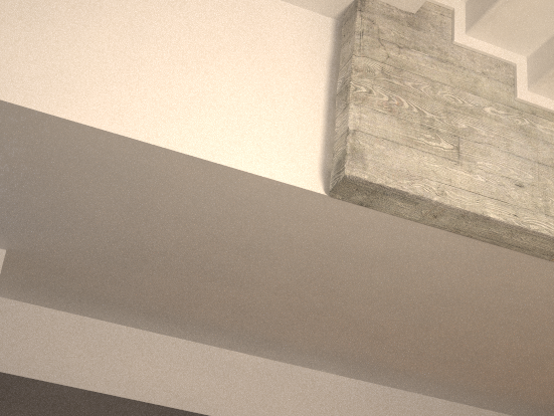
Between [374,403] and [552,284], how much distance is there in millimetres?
1702

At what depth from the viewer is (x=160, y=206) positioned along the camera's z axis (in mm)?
3525

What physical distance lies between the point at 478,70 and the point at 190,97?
1.19 metres

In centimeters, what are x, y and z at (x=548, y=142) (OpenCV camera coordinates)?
(108, -26, 363)

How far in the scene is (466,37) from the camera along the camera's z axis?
3657 mm

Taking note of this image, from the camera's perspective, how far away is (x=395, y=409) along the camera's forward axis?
522 cm

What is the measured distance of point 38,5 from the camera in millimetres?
3174

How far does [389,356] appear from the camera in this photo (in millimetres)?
4794

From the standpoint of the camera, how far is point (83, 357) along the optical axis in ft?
15.2

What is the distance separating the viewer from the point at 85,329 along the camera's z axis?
4691mm

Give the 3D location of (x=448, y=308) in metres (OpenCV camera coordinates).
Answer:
(0.80, 0.47, 4.15)

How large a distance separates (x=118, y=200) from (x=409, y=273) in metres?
1.29

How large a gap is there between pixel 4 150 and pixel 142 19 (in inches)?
27.6

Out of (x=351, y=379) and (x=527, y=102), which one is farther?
(x=351, y=379)

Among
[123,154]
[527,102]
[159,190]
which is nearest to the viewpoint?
[123,154]

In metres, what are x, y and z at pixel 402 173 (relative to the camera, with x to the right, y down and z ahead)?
(0.46, -0.12, 3.27)

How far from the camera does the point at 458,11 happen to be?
12.2 feet

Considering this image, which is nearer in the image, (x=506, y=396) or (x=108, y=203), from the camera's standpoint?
(x=108, y=203)

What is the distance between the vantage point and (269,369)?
5015mm

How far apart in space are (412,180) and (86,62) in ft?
4.08

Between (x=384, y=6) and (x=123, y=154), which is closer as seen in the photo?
(x=123, y=154)

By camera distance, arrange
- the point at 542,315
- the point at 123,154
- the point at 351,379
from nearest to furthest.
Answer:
the point at 123,154 → the point at 542,315 → the point at 351,379

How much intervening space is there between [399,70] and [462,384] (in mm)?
2308
